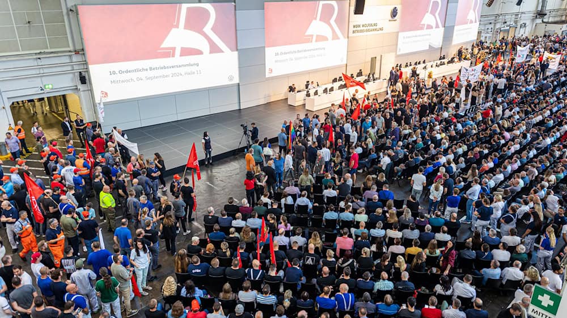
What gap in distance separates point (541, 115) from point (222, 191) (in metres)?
13.9

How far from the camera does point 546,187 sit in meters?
10.1

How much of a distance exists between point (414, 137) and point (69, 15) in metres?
14.2

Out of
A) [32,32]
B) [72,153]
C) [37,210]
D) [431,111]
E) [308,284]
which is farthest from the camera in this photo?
[431,111]

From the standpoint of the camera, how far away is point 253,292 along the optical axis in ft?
22.3

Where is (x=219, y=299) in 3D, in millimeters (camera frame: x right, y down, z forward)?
(-1118, 2460, 6707)

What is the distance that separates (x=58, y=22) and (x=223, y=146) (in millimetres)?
8147

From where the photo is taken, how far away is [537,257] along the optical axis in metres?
8.78

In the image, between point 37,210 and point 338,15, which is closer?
point 37,210

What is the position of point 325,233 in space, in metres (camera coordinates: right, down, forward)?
(1.00, 1.76, 9.02)

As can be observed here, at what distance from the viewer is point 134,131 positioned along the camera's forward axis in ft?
57.5

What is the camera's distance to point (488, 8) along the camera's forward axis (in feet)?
134

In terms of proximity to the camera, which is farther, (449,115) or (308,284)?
(449,115)

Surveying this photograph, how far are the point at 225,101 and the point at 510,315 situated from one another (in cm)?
1662

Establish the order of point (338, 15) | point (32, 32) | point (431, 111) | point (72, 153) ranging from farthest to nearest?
point (338, 15), point (431, 111), point (32, 32), point (72, 153)

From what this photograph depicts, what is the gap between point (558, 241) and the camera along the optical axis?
9.99 m

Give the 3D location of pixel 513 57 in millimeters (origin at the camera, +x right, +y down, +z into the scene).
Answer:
(18829, -8268, 31250)

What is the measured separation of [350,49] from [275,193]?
17.0 metres

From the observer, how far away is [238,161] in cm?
1509

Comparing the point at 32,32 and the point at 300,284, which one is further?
the point at 32,32

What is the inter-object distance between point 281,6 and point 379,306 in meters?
17.7

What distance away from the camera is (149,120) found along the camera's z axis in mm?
18188

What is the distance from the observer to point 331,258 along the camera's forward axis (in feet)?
25.3
